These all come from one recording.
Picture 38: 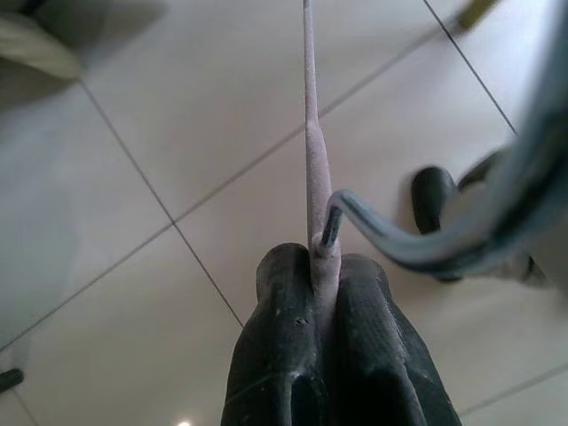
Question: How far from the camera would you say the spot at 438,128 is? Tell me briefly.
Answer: Approximately 546mm.

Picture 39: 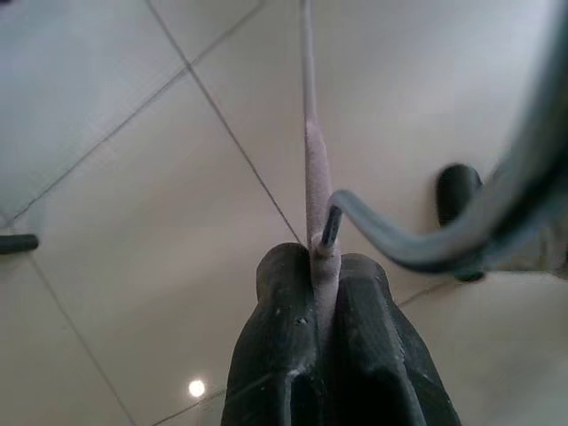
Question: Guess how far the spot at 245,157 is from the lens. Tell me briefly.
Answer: About 647mm.

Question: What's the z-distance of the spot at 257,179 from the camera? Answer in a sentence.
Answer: Its depth is about 645mm.

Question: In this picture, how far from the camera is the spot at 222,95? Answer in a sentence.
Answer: The depth is 658mm.

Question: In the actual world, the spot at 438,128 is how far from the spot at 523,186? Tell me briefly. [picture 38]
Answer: Looks like 522mm.

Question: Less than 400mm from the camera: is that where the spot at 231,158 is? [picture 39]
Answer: nope

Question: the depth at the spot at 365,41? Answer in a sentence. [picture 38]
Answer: Its depth is about 549mm.

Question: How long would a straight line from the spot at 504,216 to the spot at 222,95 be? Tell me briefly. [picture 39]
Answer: About 589mm, straight-line.

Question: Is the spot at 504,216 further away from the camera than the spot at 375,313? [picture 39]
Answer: yep

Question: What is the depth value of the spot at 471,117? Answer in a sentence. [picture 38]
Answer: It's roughly 535mm from the lens.

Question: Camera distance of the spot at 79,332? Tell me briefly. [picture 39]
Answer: Roughly 817mm from the viewpoint.

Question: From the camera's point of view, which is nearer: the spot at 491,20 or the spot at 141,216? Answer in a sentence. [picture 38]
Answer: I'd say the spot at 491,20.

